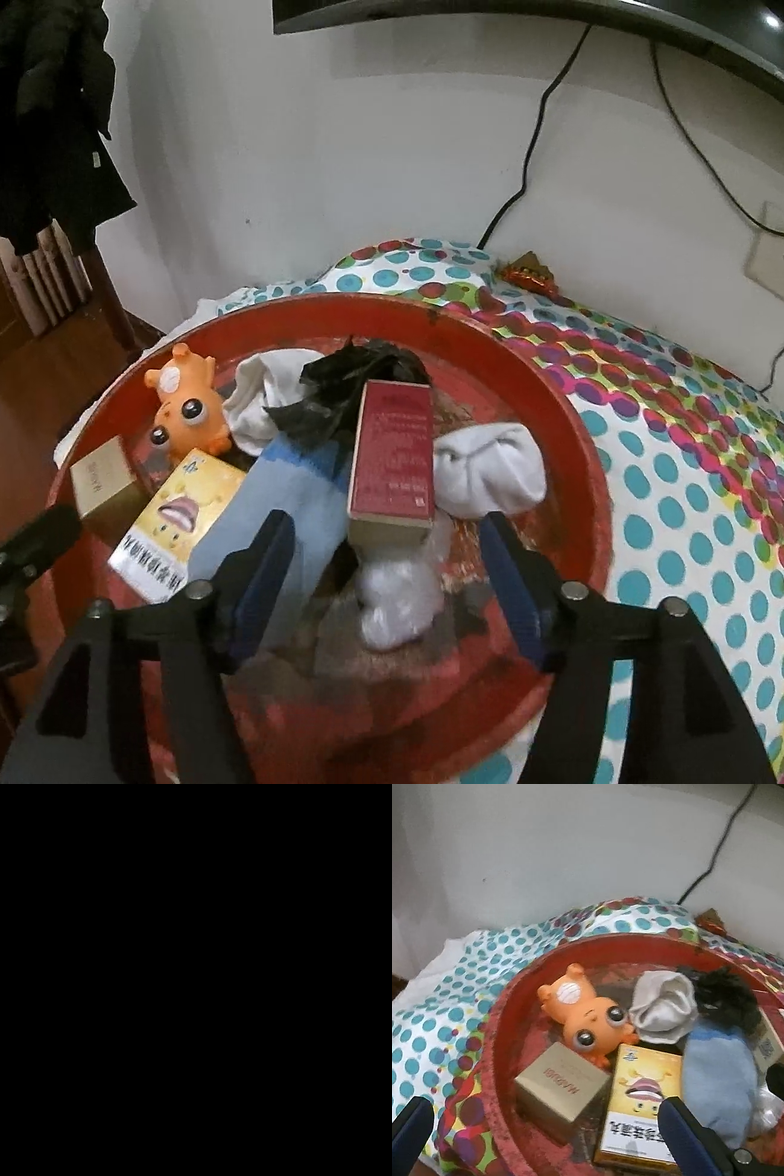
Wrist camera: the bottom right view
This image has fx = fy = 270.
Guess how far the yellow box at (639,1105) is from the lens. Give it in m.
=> Close to 0.156 m.
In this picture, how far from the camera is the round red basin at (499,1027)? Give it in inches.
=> Close to 7.5 in.
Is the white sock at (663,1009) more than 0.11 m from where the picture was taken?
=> yes
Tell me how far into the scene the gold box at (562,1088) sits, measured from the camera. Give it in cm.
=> It's 14.6 cm away.
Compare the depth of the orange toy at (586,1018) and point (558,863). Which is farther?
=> Point (558,863) is farther.
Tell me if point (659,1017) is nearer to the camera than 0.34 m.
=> yes
